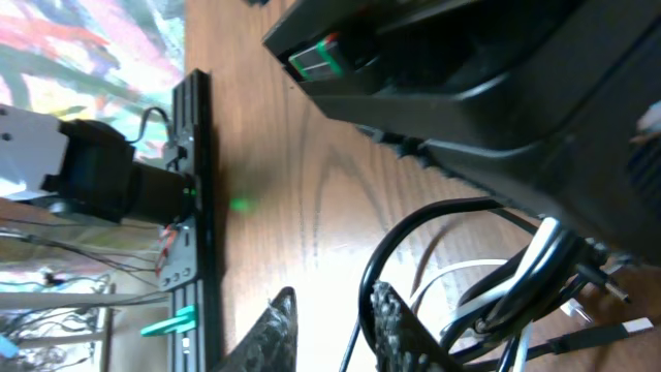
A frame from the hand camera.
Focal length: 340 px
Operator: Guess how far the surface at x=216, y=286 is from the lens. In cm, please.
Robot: 35.3 centimeters
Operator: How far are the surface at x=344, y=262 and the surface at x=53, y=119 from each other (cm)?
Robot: 26.4 centimeters
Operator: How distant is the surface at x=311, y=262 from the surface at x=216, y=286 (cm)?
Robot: 12.6 centimeters
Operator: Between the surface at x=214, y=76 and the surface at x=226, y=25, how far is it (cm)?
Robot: 8.2 centimeters
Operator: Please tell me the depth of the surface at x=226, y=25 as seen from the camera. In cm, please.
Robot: 48.1 centimeters
